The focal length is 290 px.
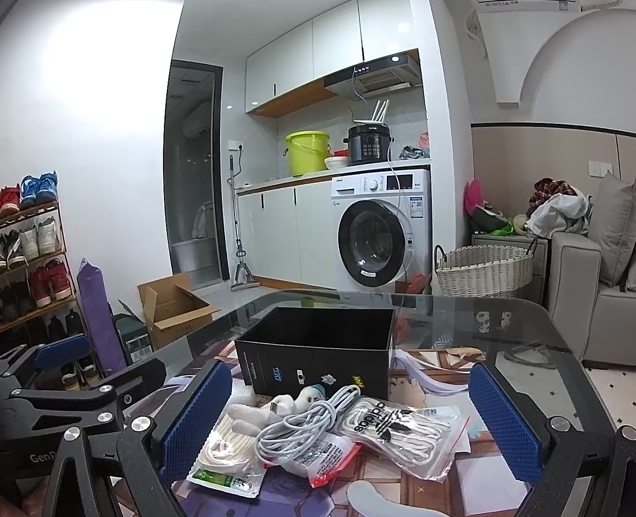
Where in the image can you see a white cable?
(304, 422)

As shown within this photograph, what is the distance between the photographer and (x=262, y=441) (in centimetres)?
19.7

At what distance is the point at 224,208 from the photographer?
2515 millimetres

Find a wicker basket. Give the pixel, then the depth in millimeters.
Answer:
(483, 269), 1016 millimeters

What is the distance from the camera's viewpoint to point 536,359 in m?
0.32

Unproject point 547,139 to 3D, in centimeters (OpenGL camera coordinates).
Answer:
(139.4, 79.5, -127.2)

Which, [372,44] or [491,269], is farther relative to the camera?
[372,44]

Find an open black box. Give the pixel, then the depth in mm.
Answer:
[322, 356], 285 mm

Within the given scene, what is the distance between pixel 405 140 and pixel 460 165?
708 millimetres

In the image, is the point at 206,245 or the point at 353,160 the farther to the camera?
the point at 206,245

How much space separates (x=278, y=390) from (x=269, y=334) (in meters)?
0.09

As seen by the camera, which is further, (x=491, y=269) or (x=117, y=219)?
(x=117, y=219)

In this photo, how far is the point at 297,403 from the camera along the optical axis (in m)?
0.26

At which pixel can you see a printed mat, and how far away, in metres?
[436, 498], 0.149 metres

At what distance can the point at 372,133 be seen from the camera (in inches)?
64.15

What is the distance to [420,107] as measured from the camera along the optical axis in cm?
183.8

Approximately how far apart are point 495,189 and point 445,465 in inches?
72.93

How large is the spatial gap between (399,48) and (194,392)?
2041mm

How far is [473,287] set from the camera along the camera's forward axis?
1046 millimetres

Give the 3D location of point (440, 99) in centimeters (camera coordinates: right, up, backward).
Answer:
(60.1, 84.0, -123.3)

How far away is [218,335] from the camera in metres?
0.58
